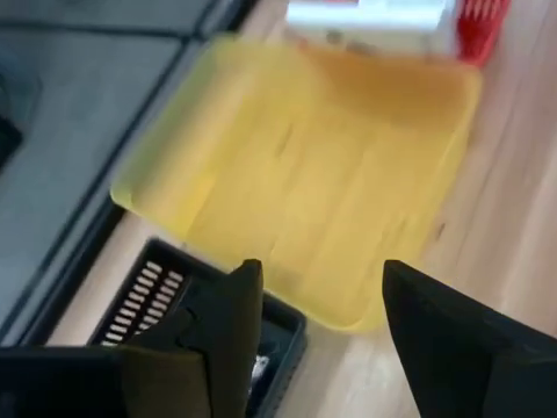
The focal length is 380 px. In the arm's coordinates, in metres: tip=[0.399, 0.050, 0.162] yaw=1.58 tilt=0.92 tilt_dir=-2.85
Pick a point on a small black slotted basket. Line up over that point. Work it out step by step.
Small black slotted basket: pixel (168, 276)
Spot straight below the gripper: (398, 361)
Gap right in the image ~ -0.172 m
Gap up in the image ~ 0.071 m
Image right, in the arm's axes = (cos(yaw), sin(yaw)) = (cos(1.58), sin(1.58)) = (-0.009, 1.000)
Image up, in the arm's axes = (-sin(yaw), cos(yaw)) = (-1.000, -0.009)
Move = gap right * image right + gap up * image up = -0.172 * (-0.009, 1.000) + 0.071 * (-1.000, -0.009) = (-0.069, -0.173) m
Goal = tip + move = (0.399, 0.050) + (-0.069, -0.173) = (0.330, -0.123) m
Distance to move = sqrt((-0.069)**2 + (-0.173)**2) = 0.186 m
Already lined up (within 0.02 m)? 0.186 >= 0.02, so no
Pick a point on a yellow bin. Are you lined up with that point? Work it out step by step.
Yellow bin: pixel (290, 167)
Spot straight below the gripper: (398, 361)
Gap right in the image ~ -0.072 m
Gap up in the image ~ 0.170 m
Image right, in the arm's axes = (cos(yaw), sin(yaw)) = (cos(1.58), sin(1.58)) = (-0.009, 1.000)
Image up, in the arm's axes = (-sin(yaw), cos(yaw)) = (-1.000, -0.009)
Move = gap right * image right + gap up * image up = -0.072 * (-0.009, 1.000) + 0.170 * (-1.000, -0.009) = (-0.169, -0.074) m
Goal = tip + move = (0.399, 0.050) + (-0.169, -0.074) = (0.230, -0.024) m
Distance to move = sqrt((-0.169)**2 + (-0.074)**2) = 0.184 m
Lined up (within 0.02 m)? 0.184 >= 0.02, so no
